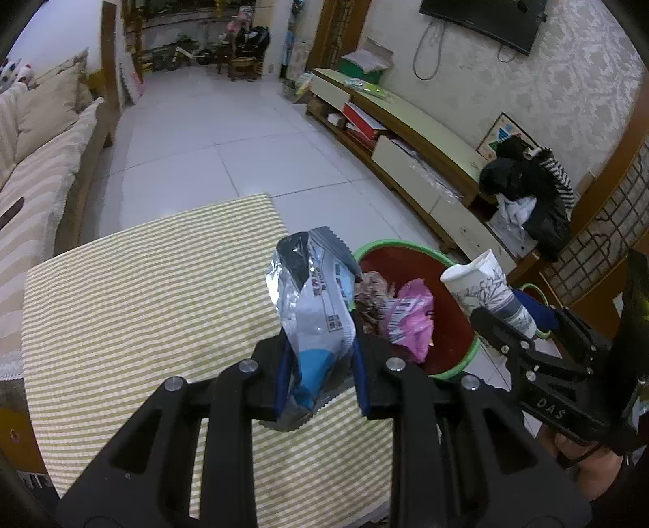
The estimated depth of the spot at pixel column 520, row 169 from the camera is 733 mm.
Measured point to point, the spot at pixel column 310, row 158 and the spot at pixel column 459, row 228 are 911 mm apart.
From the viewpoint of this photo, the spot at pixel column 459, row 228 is 1031 mm away.
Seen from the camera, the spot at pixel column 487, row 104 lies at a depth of 965 mm.
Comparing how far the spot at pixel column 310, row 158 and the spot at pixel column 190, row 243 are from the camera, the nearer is the spot at pixel column 190, row 243.
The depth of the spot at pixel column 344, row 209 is 1175 mm.
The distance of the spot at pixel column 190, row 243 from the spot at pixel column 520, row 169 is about 1125 mm.
